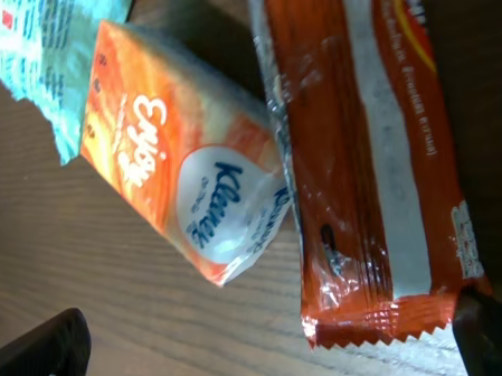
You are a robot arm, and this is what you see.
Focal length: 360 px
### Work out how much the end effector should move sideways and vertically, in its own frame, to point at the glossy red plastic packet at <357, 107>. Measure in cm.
Shift 2.1 cm to the right and 5.6 cm up.

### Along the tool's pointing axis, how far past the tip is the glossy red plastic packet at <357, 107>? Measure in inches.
Approximately 0.4 in.

